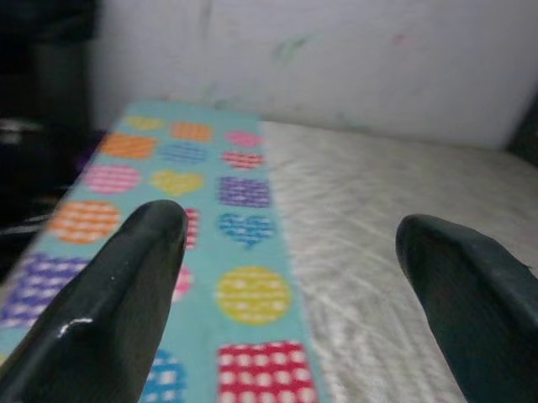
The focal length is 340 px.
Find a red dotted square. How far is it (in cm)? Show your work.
Position in the image: (266, 373)
Edge pixels: (218, 371), (310, 371)
Span in pixels = 310 - 218 = 92 px
Real span ≈ 13.5 cm
Distance from the camera = focal length · real span / span in pixels = 340 · 13.5 / 92 = 49.9 cm
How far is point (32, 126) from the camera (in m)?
0.948
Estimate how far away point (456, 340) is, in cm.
7.4
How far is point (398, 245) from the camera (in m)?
0.105
